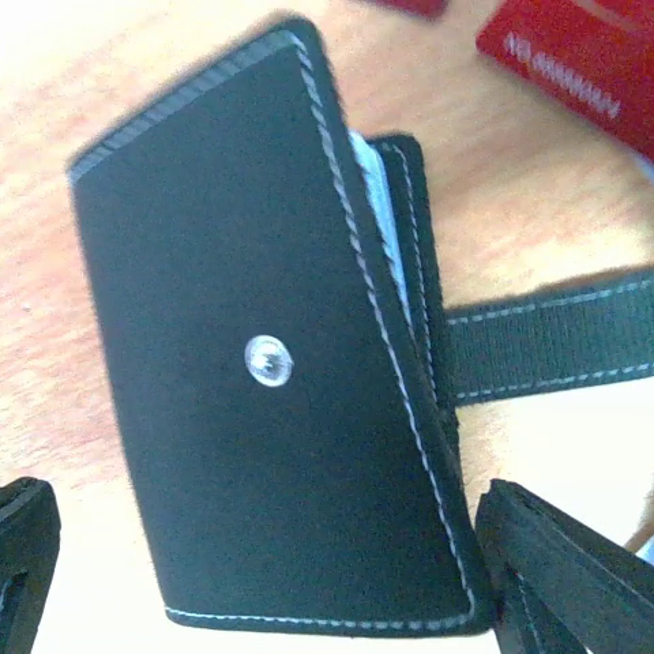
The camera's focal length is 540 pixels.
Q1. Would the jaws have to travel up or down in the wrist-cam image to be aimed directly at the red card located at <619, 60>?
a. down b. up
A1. b.

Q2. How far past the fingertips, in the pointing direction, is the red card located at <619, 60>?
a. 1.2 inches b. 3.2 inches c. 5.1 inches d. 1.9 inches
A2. d.

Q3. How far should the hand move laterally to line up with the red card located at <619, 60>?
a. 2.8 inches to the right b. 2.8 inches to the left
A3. a.

